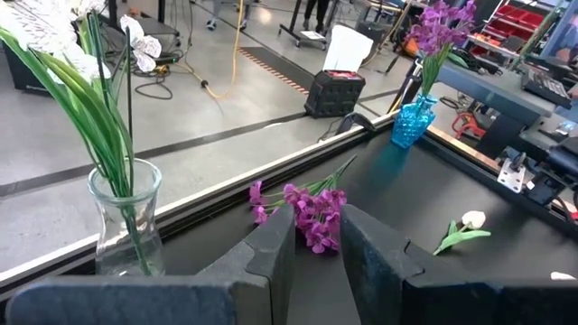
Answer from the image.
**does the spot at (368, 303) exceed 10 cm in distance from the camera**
no

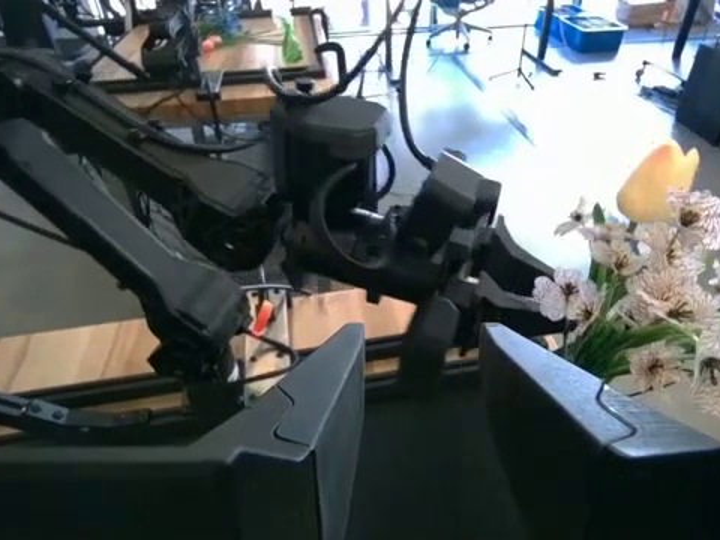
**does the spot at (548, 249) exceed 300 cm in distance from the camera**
no

